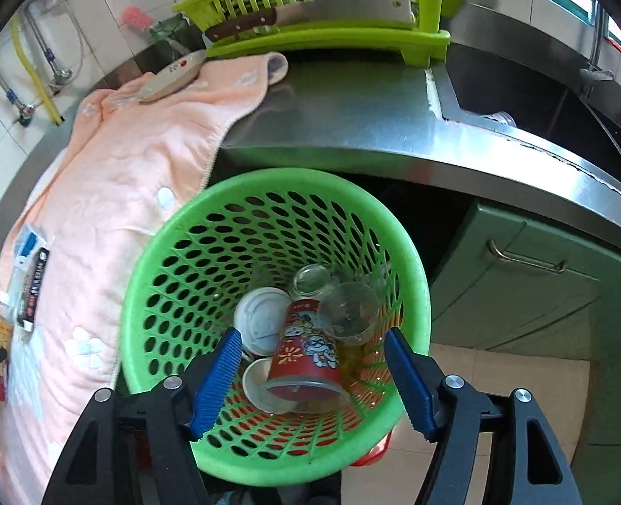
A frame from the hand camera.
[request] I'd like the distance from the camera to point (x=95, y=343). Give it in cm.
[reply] about 17.0 centimetres
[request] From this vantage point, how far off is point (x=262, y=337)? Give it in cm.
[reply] about 31.4 centimetres
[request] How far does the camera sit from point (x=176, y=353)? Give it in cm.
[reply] about 23.6 centimetres
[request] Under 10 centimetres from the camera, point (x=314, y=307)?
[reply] nope
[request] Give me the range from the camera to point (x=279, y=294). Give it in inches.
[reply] about 13.5 inches
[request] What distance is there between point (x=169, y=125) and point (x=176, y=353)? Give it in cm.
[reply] about 28.4 centimetres
